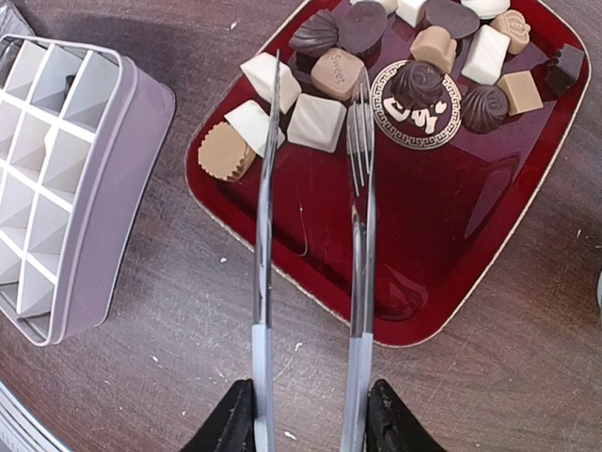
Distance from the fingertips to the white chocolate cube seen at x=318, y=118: one hundred twenty-six millimetres.
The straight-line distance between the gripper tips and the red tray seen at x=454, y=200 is one hundred thirty millimetres.
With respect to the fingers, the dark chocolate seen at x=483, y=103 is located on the right.
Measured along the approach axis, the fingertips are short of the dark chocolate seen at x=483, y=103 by one hundred millimetres.
